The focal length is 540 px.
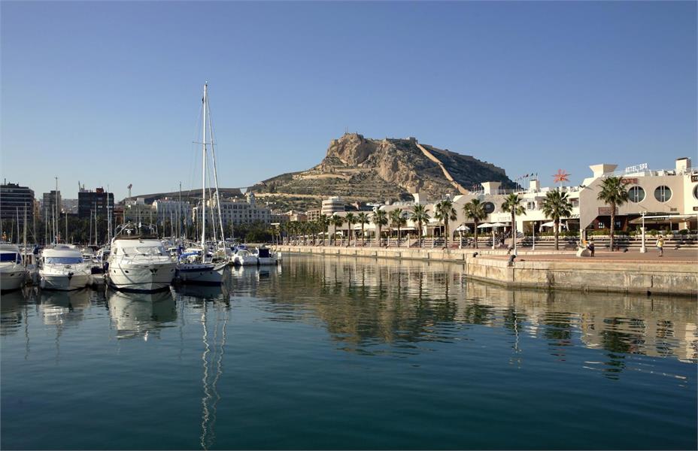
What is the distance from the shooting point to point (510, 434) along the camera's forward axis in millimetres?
11711

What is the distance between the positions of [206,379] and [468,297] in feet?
79.9

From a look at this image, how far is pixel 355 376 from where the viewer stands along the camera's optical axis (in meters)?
16.4

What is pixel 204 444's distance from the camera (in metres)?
11.3

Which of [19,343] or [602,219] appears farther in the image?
[602,219]

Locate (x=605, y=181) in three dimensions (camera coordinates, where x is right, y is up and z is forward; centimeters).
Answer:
(2816, 482, 5925)

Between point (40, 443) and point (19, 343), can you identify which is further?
point (19, 343)

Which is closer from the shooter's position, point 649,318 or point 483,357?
point 483,357

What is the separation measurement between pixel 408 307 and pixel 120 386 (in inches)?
769

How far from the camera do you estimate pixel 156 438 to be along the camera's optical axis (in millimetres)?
11641

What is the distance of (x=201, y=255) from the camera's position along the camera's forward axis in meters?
53.2

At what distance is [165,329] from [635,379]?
64.6 feet

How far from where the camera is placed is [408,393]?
578 inches

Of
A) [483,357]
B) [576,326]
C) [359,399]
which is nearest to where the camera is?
[359,399]

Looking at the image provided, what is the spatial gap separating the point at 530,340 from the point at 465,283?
2524 centimetres

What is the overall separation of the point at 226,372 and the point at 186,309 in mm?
16936

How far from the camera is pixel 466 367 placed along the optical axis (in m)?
17.4

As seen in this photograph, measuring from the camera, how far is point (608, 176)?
7600 cm

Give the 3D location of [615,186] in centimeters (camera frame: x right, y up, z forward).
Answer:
(2895, 429, 5869)

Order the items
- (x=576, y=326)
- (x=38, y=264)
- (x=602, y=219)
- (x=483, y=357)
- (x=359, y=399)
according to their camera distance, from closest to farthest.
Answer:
(x=359, y=399), (x=483, y=357), (x=576, y=326), (x=38, y=264), (x=602, y=219)

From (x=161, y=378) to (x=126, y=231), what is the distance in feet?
114

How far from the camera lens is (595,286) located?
37125mm

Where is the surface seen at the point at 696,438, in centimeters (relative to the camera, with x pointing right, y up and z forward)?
(744, -457, 1158)
